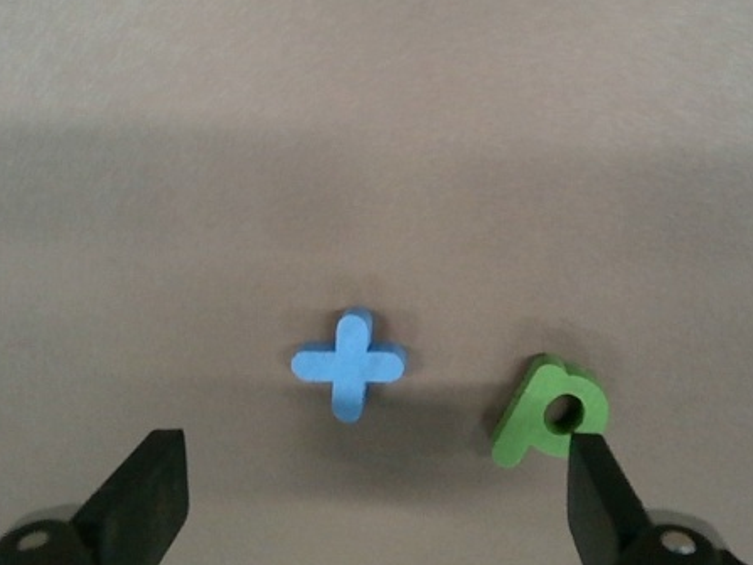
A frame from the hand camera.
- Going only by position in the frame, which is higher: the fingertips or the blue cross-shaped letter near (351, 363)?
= the blue cross-shaped letter near (351, 363)
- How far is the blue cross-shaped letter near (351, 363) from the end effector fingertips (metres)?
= 0.028
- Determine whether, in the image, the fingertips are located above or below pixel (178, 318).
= below
